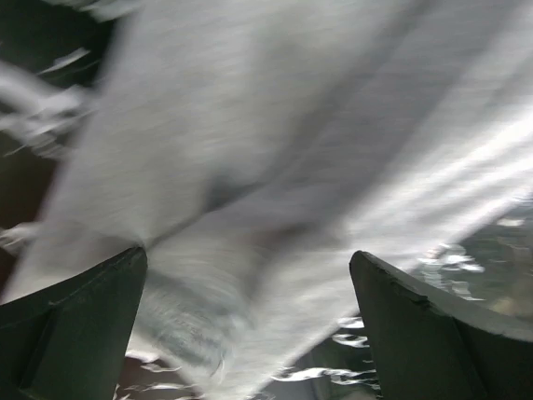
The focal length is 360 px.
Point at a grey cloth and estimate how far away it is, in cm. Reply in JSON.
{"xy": [282, 128], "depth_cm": 12.5}
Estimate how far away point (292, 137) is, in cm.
12.8
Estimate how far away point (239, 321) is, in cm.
18.4
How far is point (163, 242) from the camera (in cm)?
15.1
